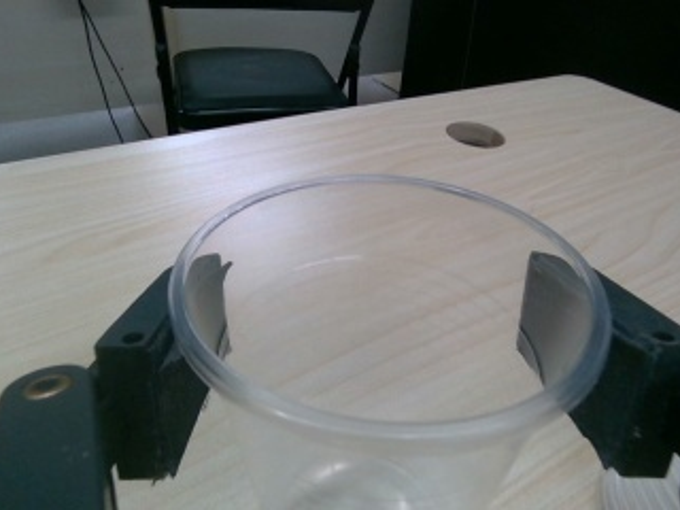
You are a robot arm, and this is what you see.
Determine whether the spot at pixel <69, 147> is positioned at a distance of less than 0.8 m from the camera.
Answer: No.
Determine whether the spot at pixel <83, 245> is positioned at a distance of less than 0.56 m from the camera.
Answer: Yes.
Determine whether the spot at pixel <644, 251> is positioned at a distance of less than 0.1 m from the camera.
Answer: No.
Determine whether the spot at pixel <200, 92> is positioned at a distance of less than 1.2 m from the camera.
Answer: Yes.
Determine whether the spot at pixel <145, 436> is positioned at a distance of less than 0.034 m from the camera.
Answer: No.
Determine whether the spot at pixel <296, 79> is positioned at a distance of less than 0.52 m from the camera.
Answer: No.
